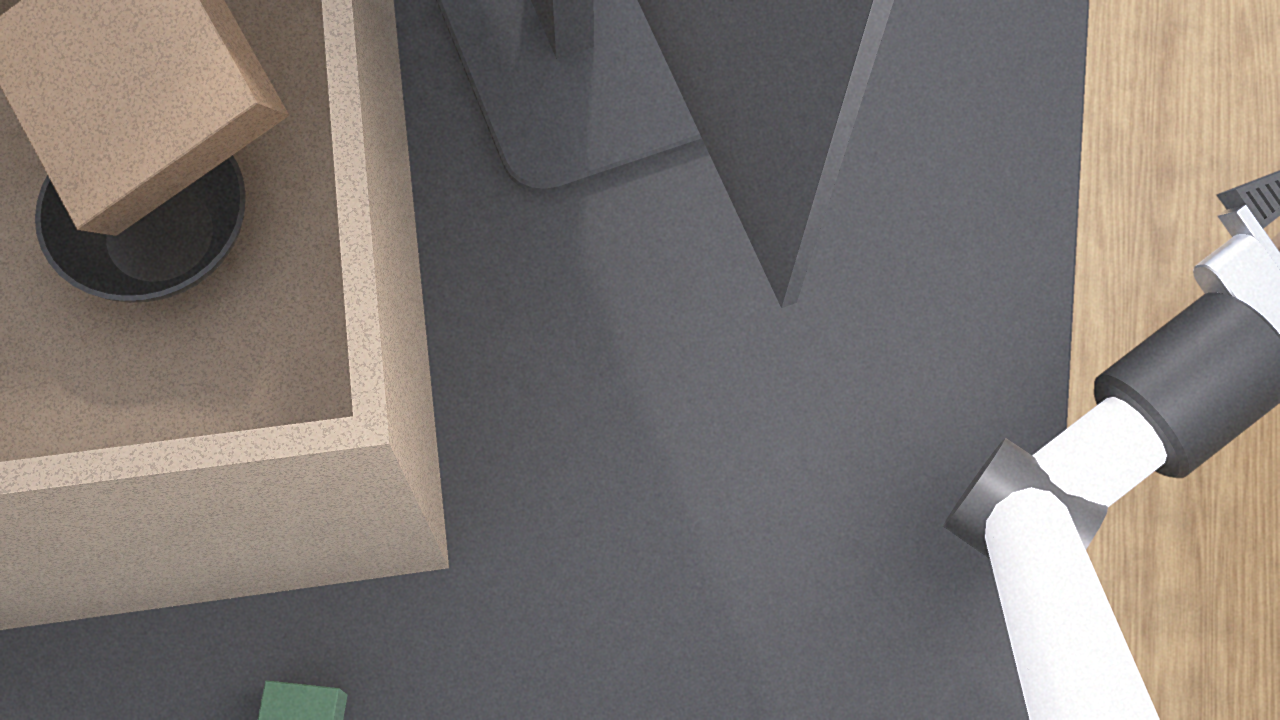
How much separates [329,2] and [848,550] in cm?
39.0

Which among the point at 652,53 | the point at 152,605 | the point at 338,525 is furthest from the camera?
the point at 652,53

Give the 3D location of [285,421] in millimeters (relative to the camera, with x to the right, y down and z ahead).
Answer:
(-198, 34, 769)

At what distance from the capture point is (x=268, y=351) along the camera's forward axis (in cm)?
78.4

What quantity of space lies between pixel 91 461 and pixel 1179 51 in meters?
1.83

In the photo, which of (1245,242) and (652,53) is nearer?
(1245,242)

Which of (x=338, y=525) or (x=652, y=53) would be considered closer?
(x=338, y=525)

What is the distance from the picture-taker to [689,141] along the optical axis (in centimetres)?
83.3

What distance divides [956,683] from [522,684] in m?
0.23

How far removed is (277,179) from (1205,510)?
1.34 meters

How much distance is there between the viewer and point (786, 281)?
0.63 meters

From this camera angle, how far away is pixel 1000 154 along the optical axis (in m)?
0.84

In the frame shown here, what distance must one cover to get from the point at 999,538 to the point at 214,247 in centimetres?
46.9

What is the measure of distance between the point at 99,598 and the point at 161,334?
16.2 centimetres

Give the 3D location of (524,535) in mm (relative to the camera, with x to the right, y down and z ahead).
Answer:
(-63, 96, 752)

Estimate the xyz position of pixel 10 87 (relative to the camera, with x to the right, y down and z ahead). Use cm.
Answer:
(-34.3, -14.8, 75.1)

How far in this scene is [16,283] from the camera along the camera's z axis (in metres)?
0.80

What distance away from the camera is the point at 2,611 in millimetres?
692

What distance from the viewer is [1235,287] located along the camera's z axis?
667 millimetres

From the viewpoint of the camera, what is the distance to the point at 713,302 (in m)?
0.80

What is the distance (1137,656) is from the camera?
5.504 ft

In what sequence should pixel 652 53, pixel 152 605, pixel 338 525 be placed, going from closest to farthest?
pixel 338 525
pixel 152 605
pixel 652 53

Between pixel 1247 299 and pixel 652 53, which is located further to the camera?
pixel 652 53
